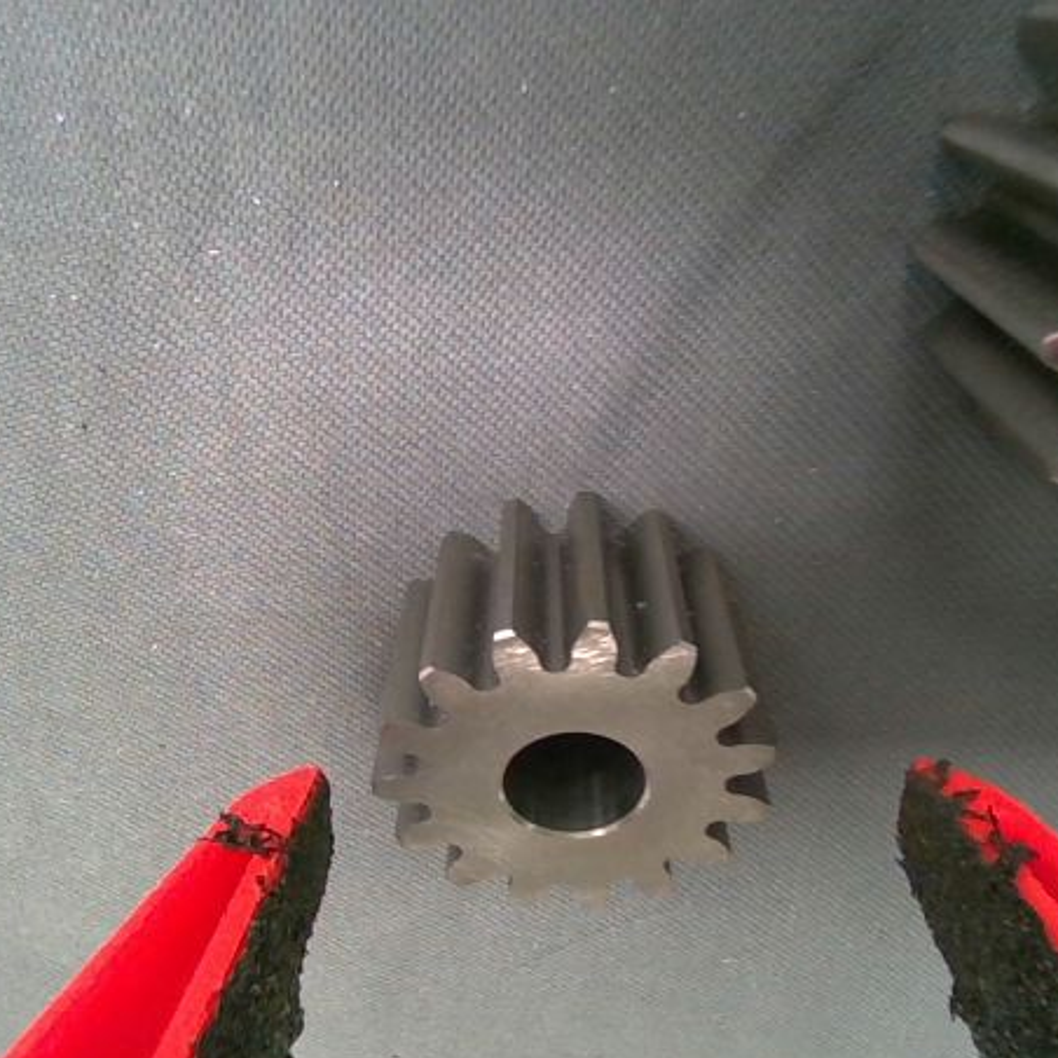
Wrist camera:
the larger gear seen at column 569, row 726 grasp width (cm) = 3.7
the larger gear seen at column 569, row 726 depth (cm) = 8.6
